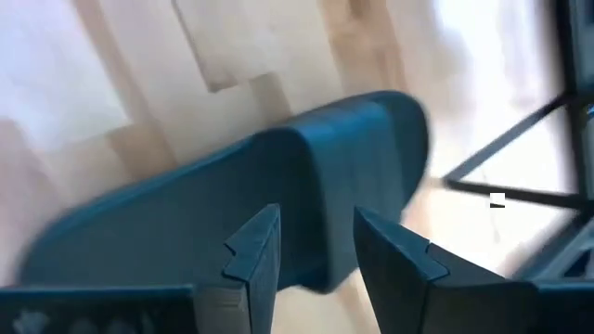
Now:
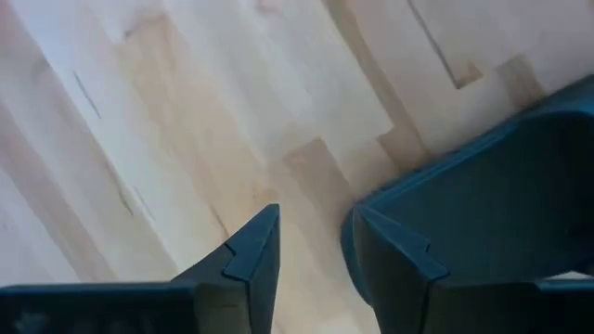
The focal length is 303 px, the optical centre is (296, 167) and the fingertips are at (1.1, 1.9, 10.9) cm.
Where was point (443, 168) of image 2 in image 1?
[179, 173]
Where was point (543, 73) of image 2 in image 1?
[292, 93]
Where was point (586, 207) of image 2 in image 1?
[308, 221]
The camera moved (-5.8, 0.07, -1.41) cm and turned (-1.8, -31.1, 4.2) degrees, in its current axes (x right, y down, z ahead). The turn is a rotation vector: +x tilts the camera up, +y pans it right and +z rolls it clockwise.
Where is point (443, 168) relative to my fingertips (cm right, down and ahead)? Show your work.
Match in image 1: (179, 173)
Lens distortion: small
Without the rotation = (179, 173) rotated by (1.8, 31.1, -4.2) degrees = (350, 165)
Parallax in x = 350 − 443 = -93 px
Pixels from centre = 350 − 296 = 54 px
Depth = (focal length × move right − pixels from centre × move ahead) ÷ parallax = (303 × (-5.8) − 54 × (-1.41)) ÷ (-93) = (-1757.4 − (-76.14)) ÷ (-93) = -1681.26 ÷ (-93) = 18.1 cm
Right of the camera = (x − centre x) × depth ÷ focal length = (443 − 296) × 18.1 ÷ 303 = 8.8 cm
Down from the camera = (y − centre y) × depth ÷ focal length = (168 − 167) × 18.1 ÷ 303 = 0.1 cm
Offset = (right, down, depth) − fingertips = (8.8, 0.1, 18.1) − (1.1, 1.9, 10.9) = (7.7, -1.8, 7.2) cm
Between the fingers? no
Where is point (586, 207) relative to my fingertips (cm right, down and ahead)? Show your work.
Match in image 1: (308, 221)
Lens distortion: small
Without the rotation = (308, 221) rotated by (1.8, 31.1, -4.2) degrees = (500, 213)
Parallax in x = 500 − 586 = -86 px
Pixels from centre = 500 − 296 = 204 px
Depth = (focal length × move right − pixels from centre × move ahead) ÷ parallax = (303 × (-5.8) − 204 × (-1.41)) ÷ (-86) = (-1757.4 − (-287.64)) ÷ (-86) = -1469.76 ÷ (-86) = 17.1 cm
Right of the camera ≈ 16.6 cm
Down from the camera ≈ 2.3 cm
Offset = (right, down, depth) − fingertips = (16.6, 2.3, 17.1) − (1.1, 1.9, 10.9) = (15.5, 0.4, 6.2) cm
Between the fingers? no
